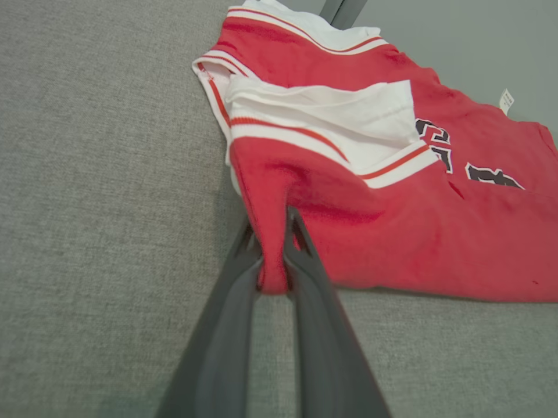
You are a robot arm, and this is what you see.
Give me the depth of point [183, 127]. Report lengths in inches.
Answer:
I'd estimate 5.9 inches.
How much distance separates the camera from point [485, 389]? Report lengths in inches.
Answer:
About 5.9 inches from the camera.
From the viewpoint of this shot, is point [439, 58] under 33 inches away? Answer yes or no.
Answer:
Yes.
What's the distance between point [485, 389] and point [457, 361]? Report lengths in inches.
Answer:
Just about 0.9 inches.
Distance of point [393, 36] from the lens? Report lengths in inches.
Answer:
Roughly 23.8 inches.
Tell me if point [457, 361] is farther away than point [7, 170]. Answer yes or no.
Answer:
Yes.
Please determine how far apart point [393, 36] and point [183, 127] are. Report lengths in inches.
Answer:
~25.1 inches
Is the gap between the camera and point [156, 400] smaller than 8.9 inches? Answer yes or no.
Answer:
Yes.
